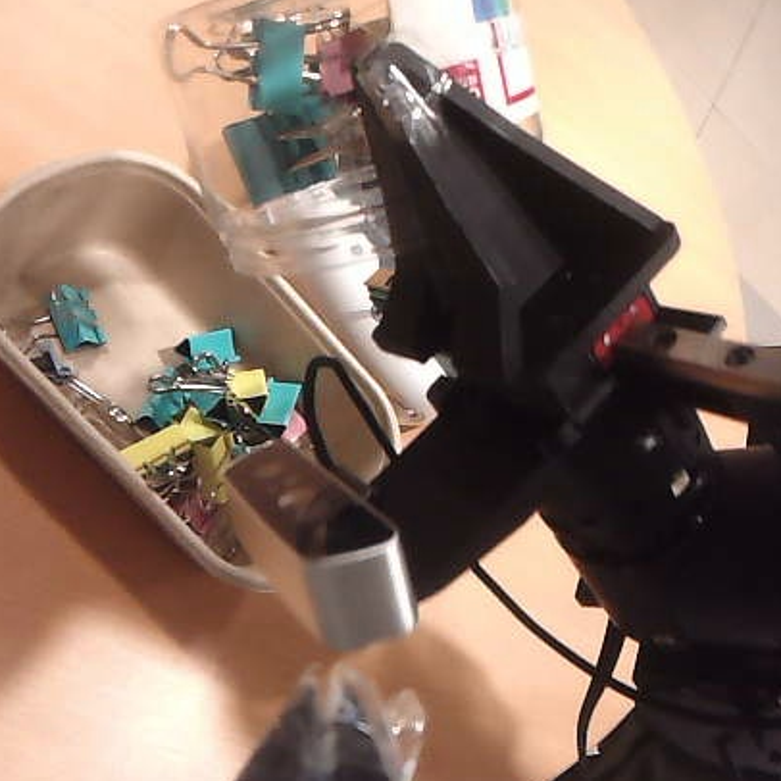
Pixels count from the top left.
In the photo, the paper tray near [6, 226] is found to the left of the gripper.
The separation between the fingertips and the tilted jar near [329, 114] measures 15.1 centimeters.
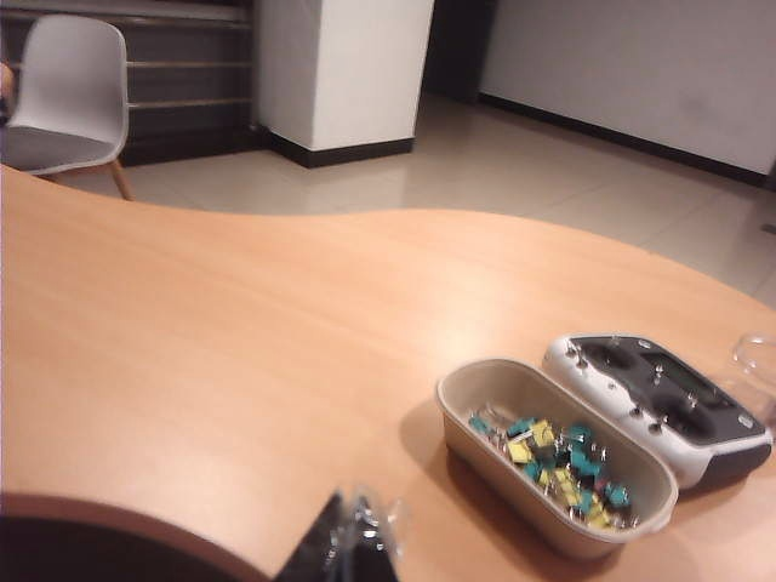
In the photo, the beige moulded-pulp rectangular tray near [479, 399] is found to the right of the gripper.
